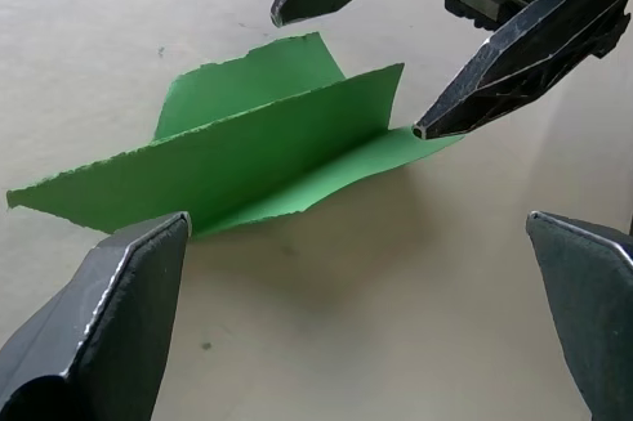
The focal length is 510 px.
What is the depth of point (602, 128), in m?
0.276
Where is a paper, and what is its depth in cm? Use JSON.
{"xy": [264, 133], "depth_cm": 15.8}
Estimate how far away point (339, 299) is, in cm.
17.6
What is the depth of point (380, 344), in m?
0.171
